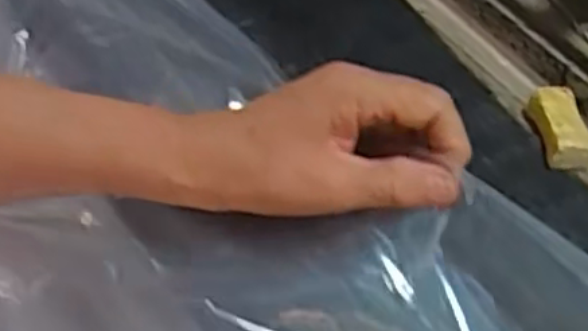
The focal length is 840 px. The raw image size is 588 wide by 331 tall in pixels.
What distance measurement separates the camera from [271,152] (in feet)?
1.231

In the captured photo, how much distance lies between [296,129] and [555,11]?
255 millimetres

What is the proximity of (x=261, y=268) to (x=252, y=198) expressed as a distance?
3.1 cm

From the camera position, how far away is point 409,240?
38.9 centimetres

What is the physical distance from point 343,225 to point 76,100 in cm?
13.8

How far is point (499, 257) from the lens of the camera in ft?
1.237

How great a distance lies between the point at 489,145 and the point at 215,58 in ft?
0.537

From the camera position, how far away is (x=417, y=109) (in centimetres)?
38.0

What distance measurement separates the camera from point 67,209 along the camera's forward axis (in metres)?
0.435

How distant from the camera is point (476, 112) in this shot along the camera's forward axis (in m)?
0.476

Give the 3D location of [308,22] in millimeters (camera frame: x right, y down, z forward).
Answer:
(10, -94, 544)

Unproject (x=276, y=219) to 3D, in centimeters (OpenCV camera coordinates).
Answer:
(-0.8, 2.5, 40.0)

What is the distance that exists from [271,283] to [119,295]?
0.064m

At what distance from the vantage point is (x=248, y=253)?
393 mm

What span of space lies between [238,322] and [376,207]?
8.2 centimetres

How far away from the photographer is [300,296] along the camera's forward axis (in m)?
0.361

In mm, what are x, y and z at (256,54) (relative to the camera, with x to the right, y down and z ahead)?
(-22, -65, 487)

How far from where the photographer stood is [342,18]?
546 mm
